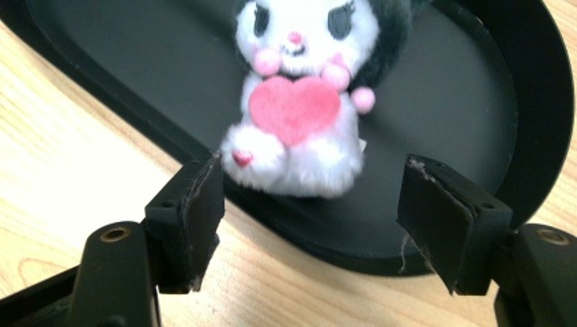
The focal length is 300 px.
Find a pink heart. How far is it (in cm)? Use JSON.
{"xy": [293, 108], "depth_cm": 10.2}
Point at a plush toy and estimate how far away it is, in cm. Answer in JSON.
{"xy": [319, 45], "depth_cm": 10.8}
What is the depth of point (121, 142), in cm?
15.4
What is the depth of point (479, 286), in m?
0.07
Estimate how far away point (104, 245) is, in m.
0.06
